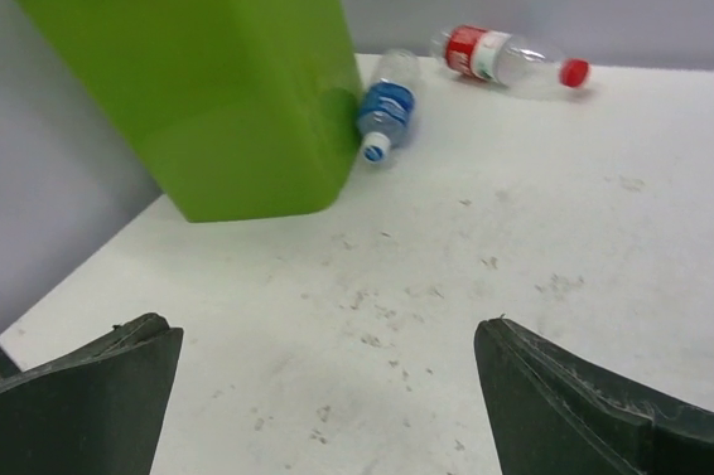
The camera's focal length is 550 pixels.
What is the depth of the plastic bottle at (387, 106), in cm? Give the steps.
True span ≈ 6.3 cm
Edges: (364, 100), (413, 113)
Span in the image = √((413 − 364)² + (113 − 100)²) = 51 px
Depth = focal length × true span ÷ span in the image = 550 × 6.3 ÷ 51 = 67.9 cm
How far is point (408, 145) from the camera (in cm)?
70.0
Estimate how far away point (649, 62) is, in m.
0.652
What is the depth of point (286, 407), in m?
0.479
